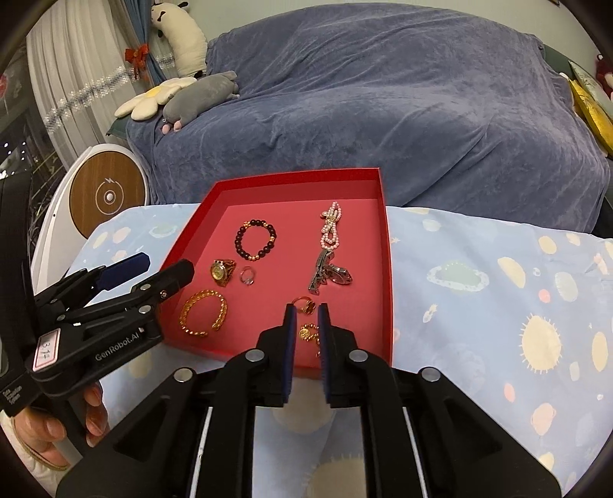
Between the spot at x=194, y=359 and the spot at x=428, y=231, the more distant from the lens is the spot at x=428, y=231.
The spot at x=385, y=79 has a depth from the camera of 74.4 cm.
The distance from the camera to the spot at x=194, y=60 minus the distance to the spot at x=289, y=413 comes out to 95.1 cm.
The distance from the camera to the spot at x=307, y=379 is 17.8 cm.
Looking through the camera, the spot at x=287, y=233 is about 30.0 cm away.
